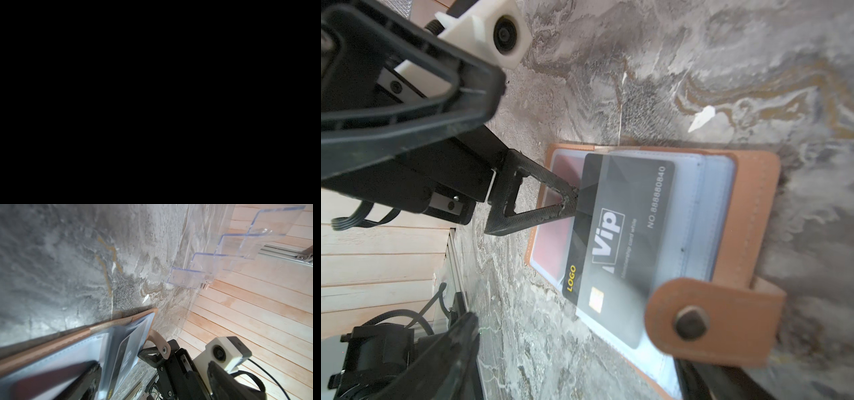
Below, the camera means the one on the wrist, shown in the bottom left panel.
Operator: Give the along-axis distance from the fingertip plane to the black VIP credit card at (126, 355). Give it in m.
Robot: 0.03
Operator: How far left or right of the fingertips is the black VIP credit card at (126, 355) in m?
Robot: left 0.03
